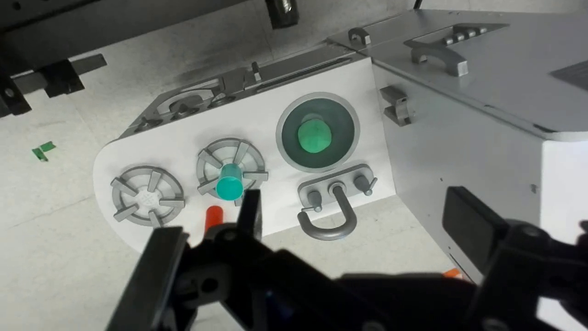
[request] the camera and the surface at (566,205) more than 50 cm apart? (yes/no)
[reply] No.
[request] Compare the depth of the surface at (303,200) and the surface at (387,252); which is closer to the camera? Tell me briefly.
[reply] The surface at (303,200) is the nearer one.
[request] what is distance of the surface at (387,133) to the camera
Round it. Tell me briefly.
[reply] The surface at (387,133) sits about 64 cm away.
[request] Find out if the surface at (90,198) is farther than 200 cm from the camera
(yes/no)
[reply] No.
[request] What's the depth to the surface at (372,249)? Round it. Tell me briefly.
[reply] About 132 cm from the camera.
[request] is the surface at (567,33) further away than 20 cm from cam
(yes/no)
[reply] Yes.
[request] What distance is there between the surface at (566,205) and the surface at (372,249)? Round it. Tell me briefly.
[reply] Roughly 108 cm.
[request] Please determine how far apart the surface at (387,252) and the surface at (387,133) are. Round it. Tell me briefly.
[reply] roughly 82 cm
